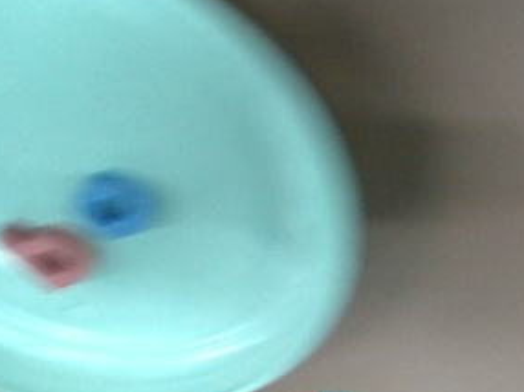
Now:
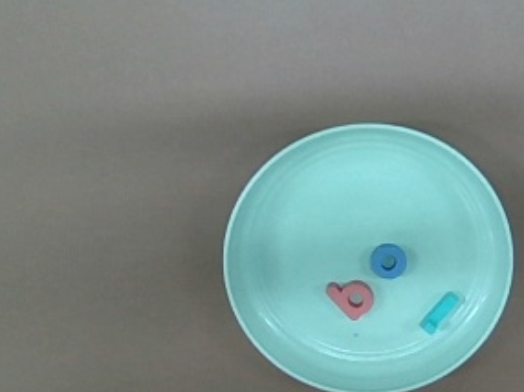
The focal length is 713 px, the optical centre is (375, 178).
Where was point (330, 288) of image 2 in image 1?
[2, 234]
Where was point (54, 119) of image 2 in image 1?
out of view
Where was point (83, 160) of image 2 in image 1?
out of view
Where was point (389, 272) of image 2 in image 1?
[115, 222]
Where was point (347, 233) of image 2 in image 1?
[20, 143]
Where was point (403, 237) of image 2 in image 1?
[138, 161]
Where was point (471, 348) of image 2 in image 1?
[258, 375]
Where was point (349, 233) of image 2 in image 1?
[24, 143]
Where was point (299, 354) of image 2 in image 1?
out of view
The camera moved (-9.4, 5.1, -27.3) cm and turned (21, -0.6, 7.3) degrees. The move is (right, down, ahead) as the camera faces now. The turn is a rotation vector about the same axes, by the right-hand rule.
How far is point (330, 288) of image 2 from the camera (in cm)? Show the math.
In image 1: (2, 234)
Lens distortion: small
Corrected for the turn = (2, 234) rotated by (-21, 0.6, -7.3) degrees = (-3, 571)
Parallax in x = -3 - 330 = -333 px
Pixels from centre = -3 - 375 = -378 px
Depth = (focal length * move right - pixels from centre * move ahead) / parallax = (713 * (-9.4) - (-378) * (-27.3)) / (-333) = (-6702.2 - 10319.4) / (-333) = -17021.6 / (-333) = 51.1 cm
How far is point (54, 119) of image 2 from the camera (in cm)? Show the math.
In image 1: out of view, so can't triangulate
Depth ≈ 48.4 cm
